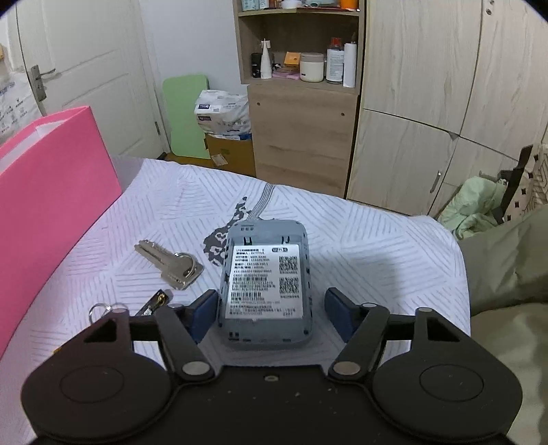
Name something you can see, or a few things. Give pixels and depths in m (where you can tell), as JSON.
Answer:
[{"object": "silver key", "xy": [170, 262], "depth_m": 0.185}, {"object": "key ring", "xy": [99, 310]}, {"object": "grey wifi router", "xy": [265, 281], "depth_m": 0.133}, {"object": "striped bedsheet", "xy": [360, 240], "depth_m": 0.194}]

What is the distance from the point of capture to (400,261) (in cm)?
17.8

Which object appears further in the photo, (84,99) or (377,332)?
(84,99)

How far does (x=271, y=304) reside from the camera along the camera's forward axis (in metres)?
0.126

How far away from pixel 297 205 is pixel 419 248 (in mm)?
112

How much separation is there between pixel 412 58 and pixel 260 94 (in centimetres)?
61.0

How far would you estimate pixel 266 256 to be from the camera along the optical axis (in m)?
0.141

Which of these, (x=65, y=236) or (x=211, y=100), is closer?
(x=65, y=236)

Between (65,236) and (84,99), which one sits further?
(84,99)

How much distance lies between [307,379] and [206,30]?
155.7cm

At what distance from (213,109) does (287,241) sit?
3.993ft

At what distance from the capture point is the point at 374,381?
50 mm

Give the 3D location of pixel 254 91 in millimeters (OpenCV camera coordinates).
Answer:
(-64, -595, 921)

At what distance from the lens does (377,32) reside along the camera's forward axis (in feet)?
1.818

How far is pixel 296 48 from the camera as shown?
909 mm

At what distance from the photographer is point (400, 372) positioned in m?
0.051

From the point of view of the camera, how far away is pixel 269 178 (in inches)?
48.43

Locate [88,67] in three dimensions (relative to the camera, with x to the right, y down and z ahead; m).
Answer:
(-0.985, -0.918, 0.872)
